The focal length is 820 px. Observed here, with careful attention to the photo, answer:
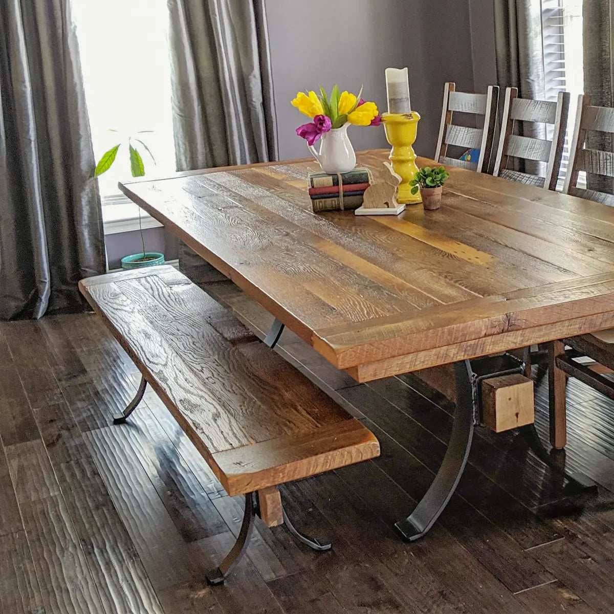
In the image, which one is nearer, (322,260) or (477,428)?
(322,260)

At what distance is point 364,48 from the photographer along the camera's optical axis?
4676 mm

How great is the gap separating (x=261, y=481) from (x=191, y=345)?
0.73 m

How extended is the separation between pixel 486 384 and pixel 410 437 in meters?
0.78

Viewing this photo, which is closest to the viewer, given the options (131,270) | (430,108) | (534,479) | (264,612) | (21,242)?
(264,612)

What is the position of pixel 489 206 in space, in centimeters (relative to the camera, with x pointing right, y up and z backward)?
(55, 30, -246)

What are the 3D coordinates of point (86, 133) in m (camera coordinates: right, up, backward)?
(-1.10, 0.86, -4.06)

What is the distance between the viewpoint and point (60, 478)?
8.43 ft

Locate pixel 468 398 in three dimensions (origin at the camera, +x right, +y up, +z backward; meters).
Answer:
(0.41, -0.23, -2.05)

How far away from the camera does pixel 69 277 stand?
4242 mm

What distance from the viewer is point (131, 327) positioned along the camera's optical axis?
2445 millimetres

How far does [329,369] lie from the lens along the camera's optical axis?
3.25m

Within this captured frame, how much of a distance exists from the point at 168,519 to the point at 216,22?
276cm

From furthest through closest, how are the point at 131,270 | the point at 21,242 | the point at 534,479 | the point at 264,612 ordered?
the point at 21,242 → the point at 131,270 → the point at 534,479 → the point at 264,612

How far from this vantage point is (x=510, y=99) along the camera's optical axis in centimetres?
307

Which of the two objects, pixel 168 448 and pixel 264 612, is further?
pixel 168 448

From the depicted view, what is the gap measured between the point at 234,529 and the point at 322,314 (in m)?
0.84

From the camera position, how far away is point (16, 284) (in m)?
4.12

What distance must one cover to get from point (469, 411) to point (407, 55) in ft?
10.6

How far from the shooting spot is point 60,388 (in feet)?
10.7

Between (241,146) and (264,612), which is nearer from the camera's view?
(264,612)

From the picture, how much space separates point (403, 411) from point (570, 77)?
6.85 ft

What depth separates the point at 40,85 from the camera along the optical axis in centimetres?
400
